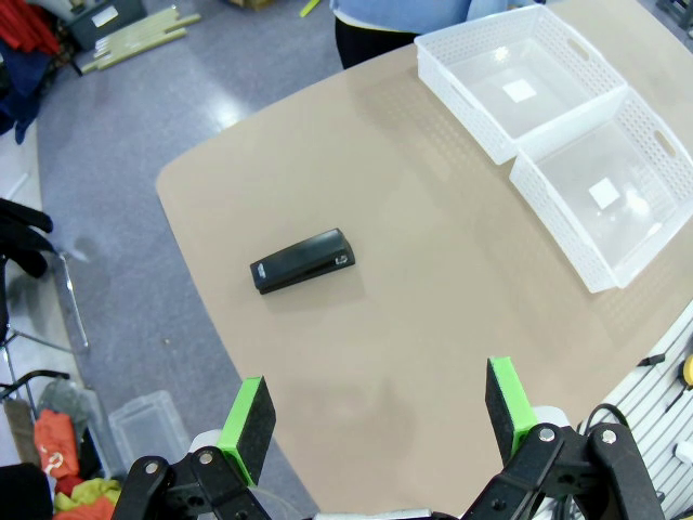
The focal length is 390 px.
[request] Camera-to-stapler @ 303,262 range in cm? Number only.
[reply] 43.0
[request] Camera-to-point 364,252 range in cm? Number only.
[reply] 47.6
[request] Camera-to-point 59,337 range in cm? Number only.
[reply] 137.4
[request] Camera-to-point 259,371 range in cm? Number only.
[reply] 43.8
[request] Camera-to-point 666,150 range in cm? Number only.
[reply] 45.2
